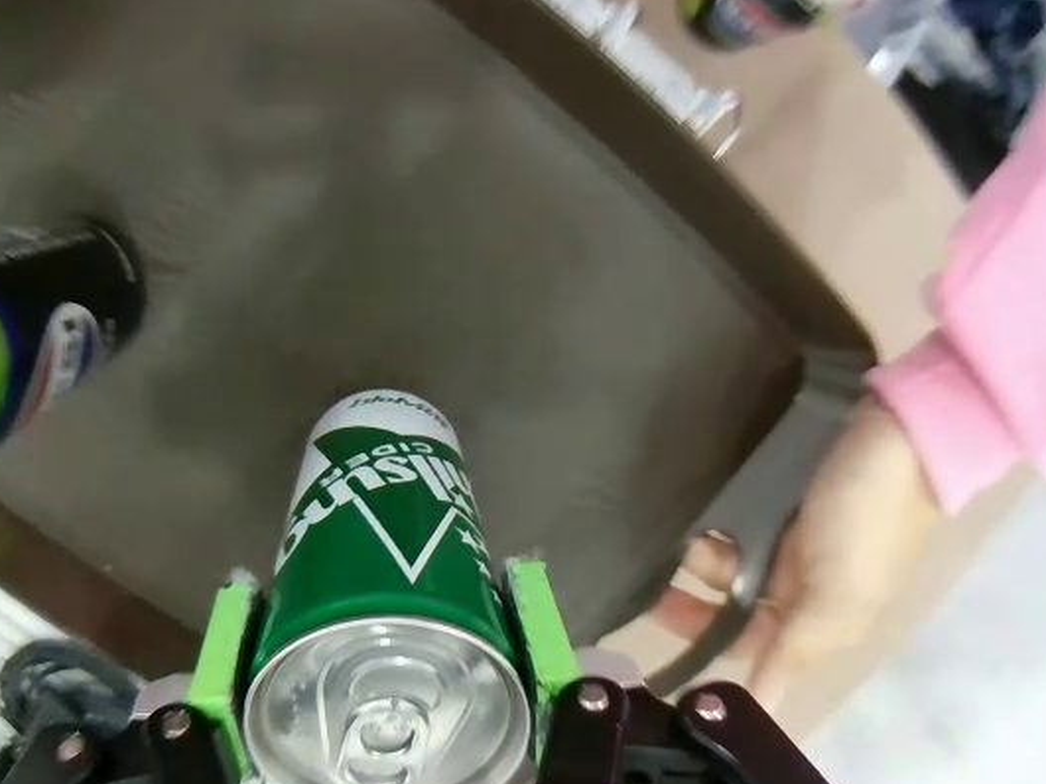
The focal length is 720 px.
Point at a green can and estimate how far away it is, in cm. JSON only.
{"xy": [389, 580], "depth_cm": 11.7}
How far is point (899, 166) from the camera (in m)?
0.415
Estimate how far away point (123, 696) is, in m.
0.646
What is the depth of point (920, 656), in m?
1.450
